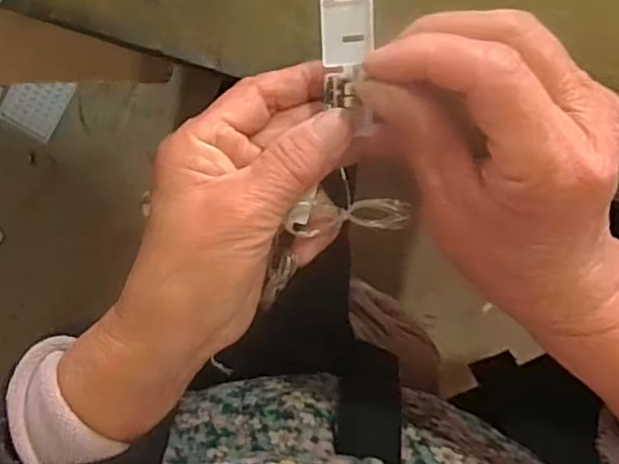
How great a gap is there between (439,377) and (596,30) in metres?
0.35

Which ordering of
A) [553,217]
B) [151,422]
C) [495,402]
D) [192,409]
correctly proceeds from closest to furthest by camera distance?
[553,217]
[151,422]
[192,409]
[495,402]

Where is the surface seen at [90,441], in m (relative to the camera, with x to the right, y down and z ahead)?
(-0.094, 0.089, 0.265)

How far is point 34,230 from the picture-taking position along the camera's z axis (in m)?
0.99

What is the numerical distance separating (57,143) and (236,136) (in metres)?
0.81

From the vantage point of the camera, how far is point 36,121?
0.96m

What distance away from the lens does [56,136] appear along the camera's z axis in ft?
3.18

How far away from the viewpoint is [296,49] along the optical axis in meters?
0.29

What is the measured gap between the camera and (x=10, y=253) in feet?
3.24

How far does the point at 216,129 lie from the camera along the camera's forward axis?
10.01 inches

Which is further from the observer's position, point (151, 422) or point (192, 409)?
point (192, 409)

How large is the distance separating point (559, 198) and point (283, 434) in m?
0.20

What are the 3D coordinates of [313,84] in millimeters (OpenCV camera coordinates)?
(0, -62, 271)

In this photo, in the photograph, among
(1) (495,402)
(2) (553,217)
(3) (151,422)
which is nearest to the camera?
(2) (553,217)

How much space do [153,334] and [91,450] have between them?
0.07 meters

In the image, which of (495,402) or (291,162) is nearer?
(291,162)

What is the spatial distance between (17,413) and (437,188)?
0.20 m

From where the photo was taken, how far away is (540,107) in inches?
8.72

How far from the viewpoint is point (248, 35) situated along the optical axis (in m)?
0.28

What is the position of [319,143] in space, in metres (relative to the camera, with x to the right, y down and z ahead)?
(0.002, -0.035, 0.254)

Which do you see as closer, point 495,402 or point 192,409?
point 192,409

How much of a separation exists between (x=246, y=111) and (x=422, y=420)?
0.693 feet

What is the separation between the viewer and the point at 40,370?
27.2cm
